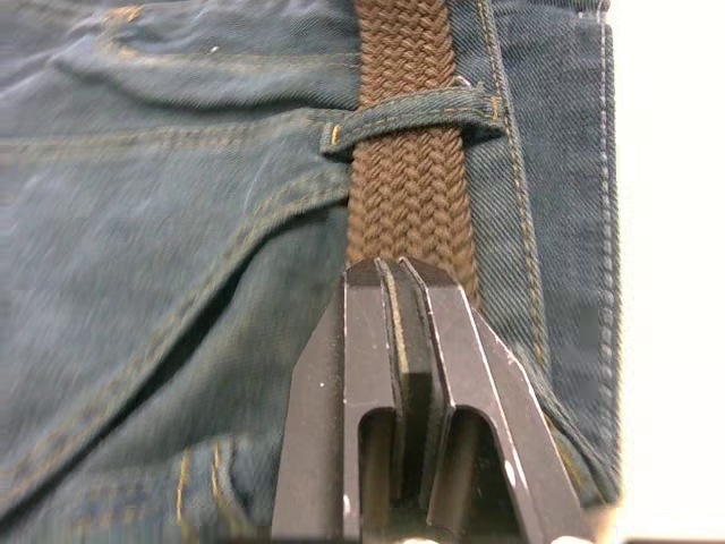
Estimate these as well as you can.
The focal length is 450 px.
**Question:** distance camera the belt at 409,181
**Answer:** 11.6 cm

**Question:** Checking: how far is the spot at 221,24 from my camera right now?
**Answer:** 18.8 cm

**Question:** What's the z-distance of the spot at 563,178 from the camera?
**Answer:** 12.1 cm

**Question:** Can you tell how far the spot at 138,197 is from the camera?
**Answer:** 15.6 cm

**Question:** Can you tell if the spot at 479,322 is more than 10 cm away from the camera? Write 1 for yes and 0 for no.
**Answer:** 0

**Question:** Tell me whether the spot at 341,136 is closer to the camera than the spot at 69,153. Write 1 for yes and 0 for no.
**Answer:** 1

**Question:** If I'm looking through this camera, how far away is the spot at 348,33?
**Answer:** 16.4 cm

**Question:** Now find how far the belt at 409,181 is from the spot at 563,178.
**Answer:** 4.3 cm

